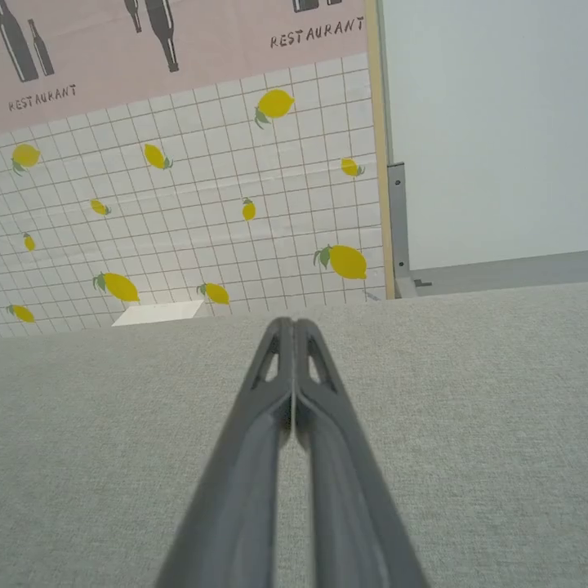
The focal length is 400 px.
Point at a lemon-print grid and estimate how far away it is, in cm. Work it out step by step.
Position in the image: (174, 239)
Opposite edges: (118, 106), (157, 301)
Span in the image = √((157 − 118)² + (301 − 106)²) = 199 px
Physical span ≈ 47.1 cm
Distance = focal length × physical span ÷ span in the image = 400 × 47.1 ÷ 199 = 94.7 cm
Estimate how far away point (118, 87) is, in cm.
83.3
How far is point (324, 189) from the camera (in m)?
0.87
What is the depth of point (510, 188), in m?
0.98
